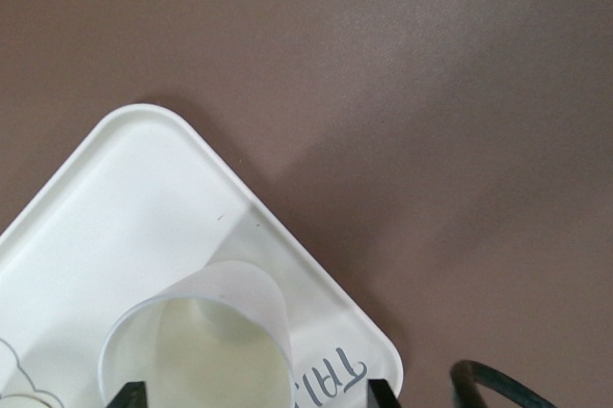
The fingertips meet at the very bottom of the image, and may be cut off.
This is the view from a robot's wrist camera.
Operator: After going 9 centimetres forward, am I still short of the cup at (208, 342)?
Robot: no
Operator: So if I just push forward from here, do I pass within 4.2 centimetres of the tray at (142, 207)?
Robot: no
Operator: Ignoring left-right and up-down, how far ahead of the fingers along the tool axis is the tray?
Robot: 6.7 centimetres
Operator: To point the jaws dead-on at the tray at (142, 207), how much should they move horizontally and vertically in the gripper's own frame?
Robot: left 6.6 centimetres, up 7.2 centimetres
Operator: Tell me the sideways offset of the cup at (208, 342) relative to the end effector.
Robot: left 3.0 centimetres
